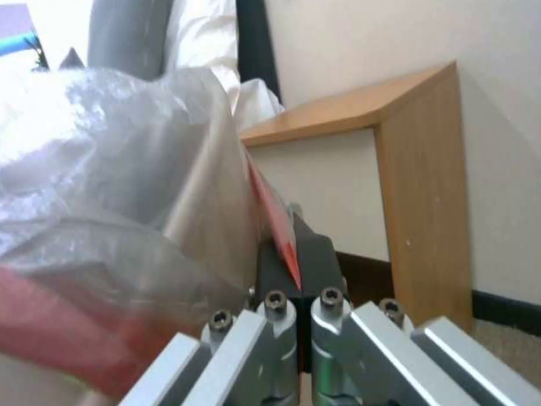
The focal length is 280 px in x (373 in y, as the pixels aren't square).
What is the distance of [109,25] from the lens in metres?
0.718

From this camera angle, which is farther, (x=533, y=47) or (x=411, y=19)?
(x=411, y=19)

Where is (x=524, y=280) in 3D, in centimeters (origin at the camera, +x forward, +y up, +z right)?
(58.0, -11.9, 52.5)

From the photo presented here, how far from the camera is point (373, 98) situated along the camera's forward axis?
0.459 metres

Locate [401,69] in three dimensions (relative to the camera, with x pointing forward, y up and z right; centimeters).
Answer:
(63.4, 22.6, 29.5)

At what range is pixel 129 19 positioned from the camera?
0.711 metres

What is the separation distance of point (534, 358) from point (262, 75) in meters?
0.832

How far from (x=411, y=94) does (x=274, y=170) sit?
237mm

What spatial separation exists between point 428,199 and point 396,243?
122 mm

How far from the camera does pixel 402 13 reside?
599mm

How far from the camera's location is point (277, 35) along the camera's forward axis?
863 mm

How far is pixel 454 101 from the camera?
1.797ft

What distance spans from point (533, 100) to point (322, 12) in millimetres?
469

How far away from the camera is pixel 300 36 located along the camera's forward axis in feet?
2.632

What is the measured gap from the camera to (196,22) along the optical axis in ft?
2.552

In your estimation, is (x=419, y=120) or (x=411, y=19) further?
(x=411, y=19)

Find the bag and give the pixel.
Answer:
(275, 219)

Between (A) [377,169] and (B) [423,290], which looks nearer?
(A) [377,169]
